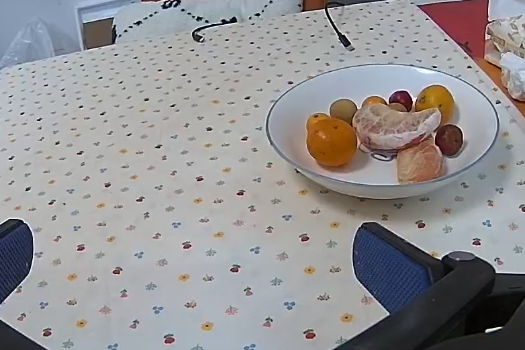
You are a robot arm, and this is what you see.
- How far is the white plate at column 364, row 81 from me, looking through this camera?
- 497 mm
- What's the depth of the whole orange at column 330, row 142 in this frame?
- 403 mm
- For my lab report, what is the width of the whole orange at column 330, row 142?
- 42 mm
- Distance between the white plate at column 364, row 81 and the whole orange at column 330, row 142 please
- 126 mm
